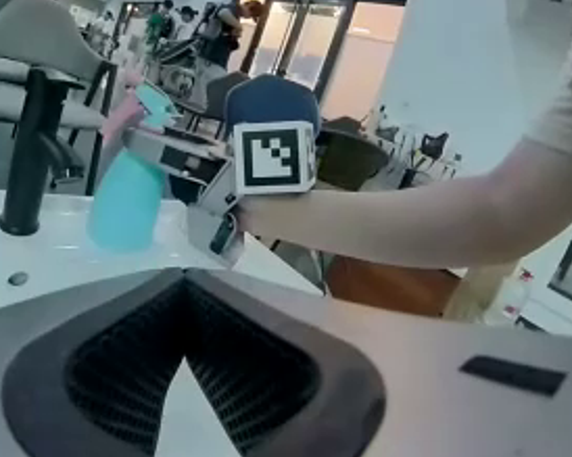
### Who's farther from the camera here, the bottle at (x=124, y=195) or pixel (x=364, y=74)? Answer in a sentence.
Of the bottle at (x=124, y=195) and pixel (x=364, y=74), the one with the larger depth is pixel (x=364, y=74).

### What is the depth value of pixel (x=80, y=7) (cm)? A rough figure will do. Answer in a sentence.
Relative to the camera, pixel (x=80, y=7) sits at a depth of 431cm.

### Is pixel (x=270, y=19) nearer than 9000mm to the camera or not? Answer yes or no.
Yes.

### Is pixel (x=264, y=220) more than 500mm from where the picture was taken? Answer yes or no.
No.

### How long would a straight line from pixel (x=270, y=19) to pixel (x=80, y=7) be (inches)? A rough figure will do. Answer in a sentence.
The distance of pixel (x=270, y=19) from pixel (x=80, y=7) is about 159in.

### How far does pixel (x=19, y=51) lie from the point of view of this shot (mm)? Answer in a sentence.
From where the picture was taken, pixel (x=19, y=51) is about 685mm away.

